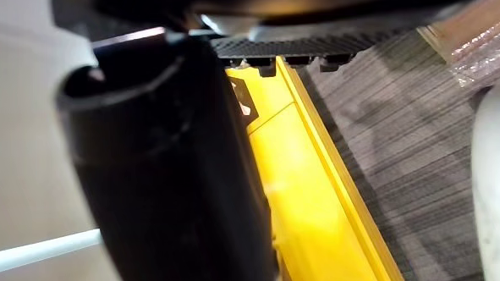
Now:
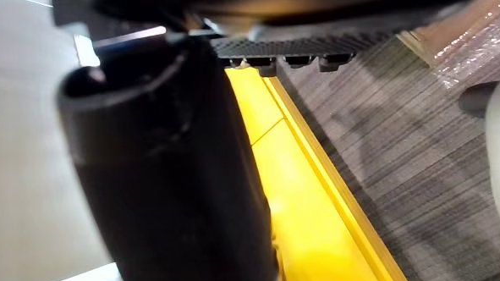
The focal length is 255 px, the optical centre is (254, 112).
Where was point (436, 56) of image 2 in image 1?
[454, 53]
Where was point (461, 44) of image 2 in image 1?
[481, 43]
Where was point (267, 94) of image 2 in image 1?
[280, 77]
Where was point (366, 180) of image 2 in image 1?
[369, 169]
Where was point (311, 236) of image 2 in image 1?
[310, 216]
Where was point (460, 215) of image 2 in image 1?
[458, 211]
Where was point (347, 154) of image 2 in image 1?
[353, 142]
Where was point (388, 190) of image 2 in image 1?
[390, 181]
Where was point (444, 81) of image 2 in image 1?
[459, 79]
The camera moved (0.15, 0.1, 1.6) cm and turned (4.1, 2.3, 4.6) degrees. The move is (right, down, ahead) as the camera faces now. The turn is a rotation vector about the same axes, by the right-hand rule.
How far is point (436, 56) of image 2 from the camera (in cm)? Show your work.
In image 1: (454, 53)
Lens distortion: small
With the camera's turn undone = (454, 53) rotated by (-4.1, -2.3, -4.6) degrees = (431, 59)
Parallax in x = 431 - 436 = -5 px, too small to triangulate
Estimated depth: about 52.8 cm
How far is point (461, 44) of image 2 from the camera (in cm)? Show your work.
In image 1: (481, 43)
Lens distortion: small
With the camera's turn undone = (481, 43) rotated by (-4.1, -2.3, -4.6) degrees = (454, 48)
Parallax in x = 454 - 461 = -7 px, too small to triangulate
Estimated depth: about 50.3 cm
